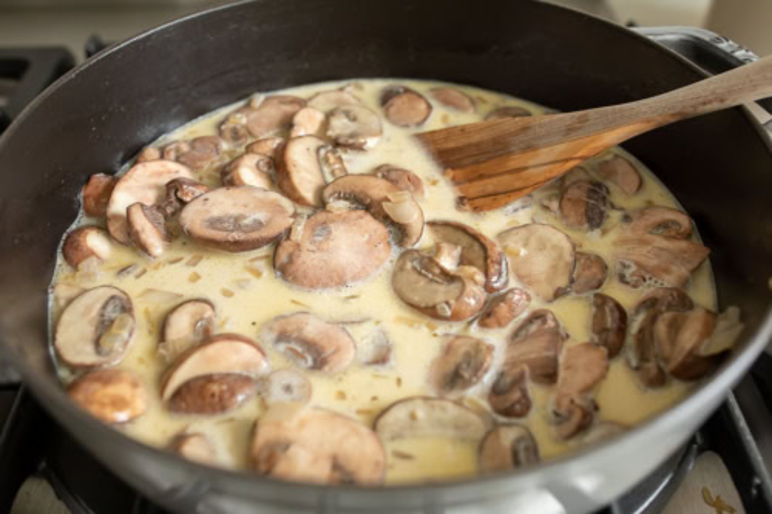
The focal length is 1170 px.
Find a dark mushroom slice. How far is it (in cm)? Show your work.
Position in the image: (315, 448)
Edge pixels: (252, 437), (385, 459)
Apparent size = √((385 - 252)² + (459 - 437)²) = 135 px
True size ≈ 4.5 cm
Distance = focal length × true size / apparent size = 1170 × 4.5 / 135 = 39.0 cm
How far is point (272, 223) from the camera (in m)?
0.473
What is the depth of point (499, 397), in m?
0.420
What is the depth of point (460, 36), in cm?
55.4
